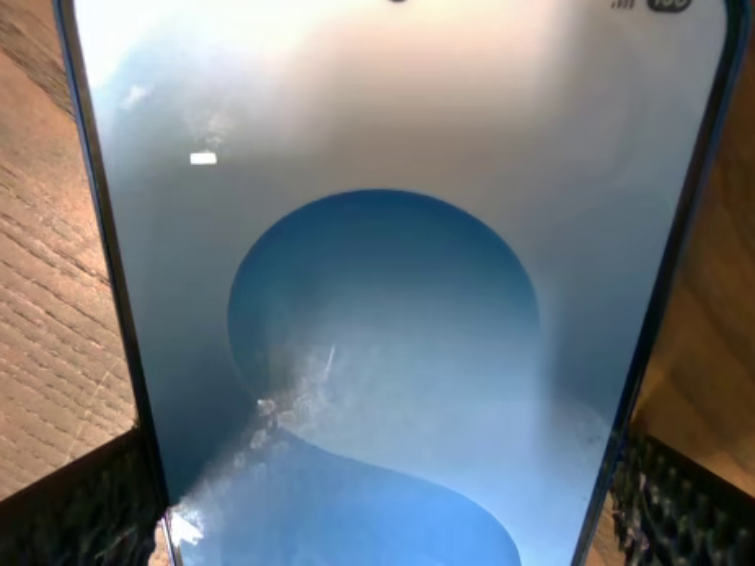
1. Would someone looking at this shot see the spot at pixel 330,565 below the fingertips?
Yes.
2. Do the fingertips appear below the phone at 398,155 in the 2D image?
Yes.
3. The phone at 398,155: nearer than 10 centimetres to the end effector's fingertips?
Yes.
